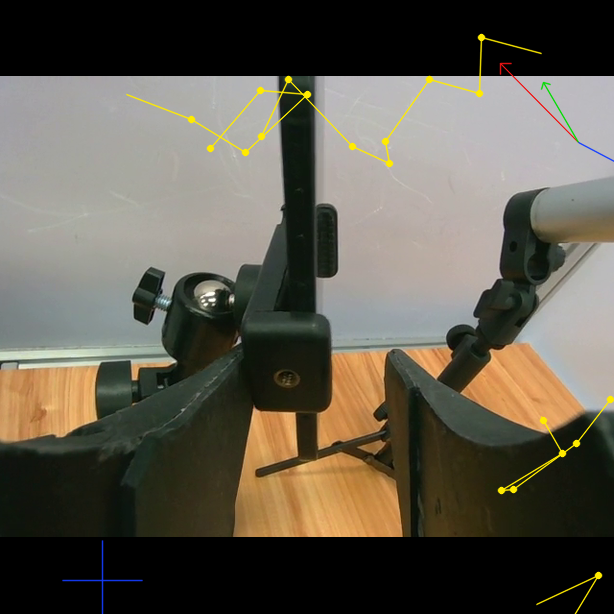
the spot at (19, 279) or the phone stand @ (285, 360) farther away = The spot at (19, 279).
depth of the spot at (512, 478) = 4.2 centimetres.
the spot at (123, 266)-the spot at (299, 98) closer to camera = The spot at (299, 98).
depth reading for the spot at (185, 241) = 35.7 centimetres.
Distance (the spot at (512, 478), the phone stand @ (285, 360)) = 7.9 centimetres.
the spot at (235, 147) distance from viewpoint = 31.3 centimetres.
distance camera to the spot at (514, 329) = 23.4 centimetres.
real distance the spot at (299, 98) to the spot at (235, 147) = 24.5 centimetres.
